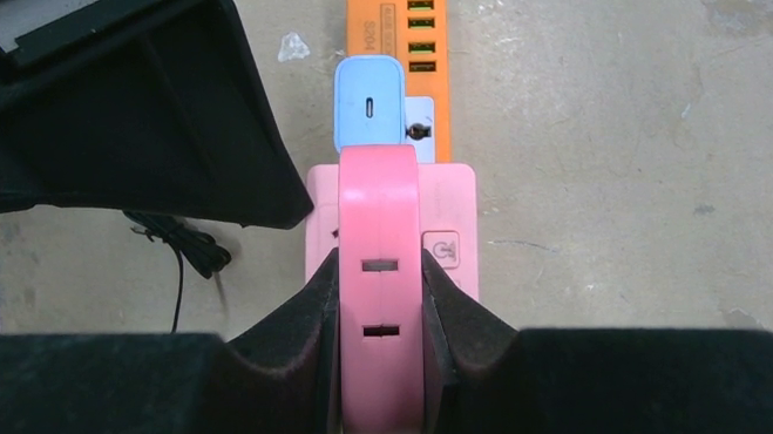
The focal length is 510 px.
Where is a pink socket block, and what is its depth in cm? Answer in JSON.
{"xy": [380, 323], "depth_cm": 9.9}
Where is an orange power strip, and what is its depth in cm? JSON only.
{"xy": [398, 5], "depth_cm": 24.7}
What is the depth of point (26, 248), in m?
0.263
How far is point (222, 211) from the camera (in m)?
0.148
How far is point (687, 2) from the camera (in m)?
0.279
